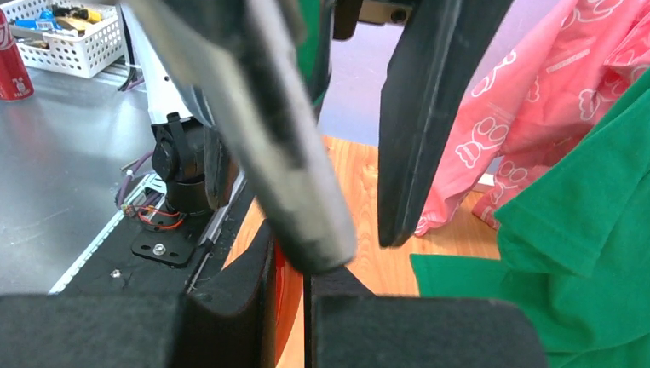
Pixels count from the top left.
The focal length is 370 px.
[request] Camera-to-point at (45, 263) range? [cm] No need to be exact. Use a full sentence.
[reply] From the look of it, the point at (45, 263) is 39 centimeters from the camera.
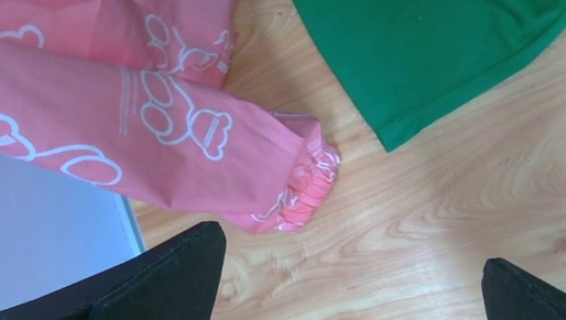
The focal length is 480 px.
[request] Camera-to-point at (49, 86) range? [cm] No need to be exact. Use a full sentence.
[reply] From the look of it, the point at (49, 86) is 20 centimeters from the camera.
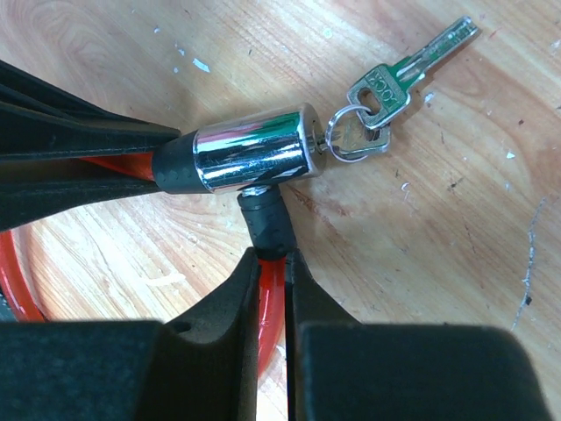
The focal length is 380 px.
[request] Camera-to-point at (270, 365) range? [cm] No need to be exact. Use a full sentence.
[reply] From the look of it, the point at (270, 365) is 17 centimeters from the camera.
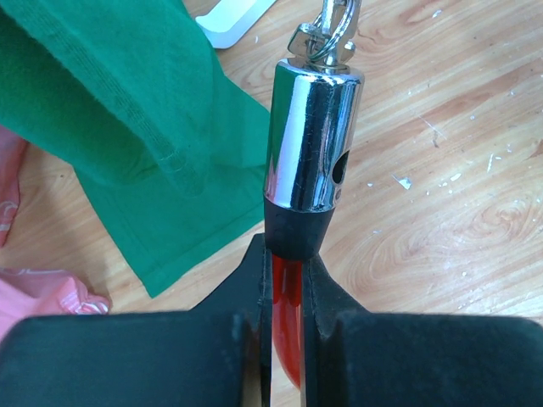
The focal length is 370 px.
[request] Camera-to-point at (484, 213) range? [cm] No need to be exact. Use a full sentence.
[reply] From the look of it, the point at (484, 213) is 28 centimeters from the camera.
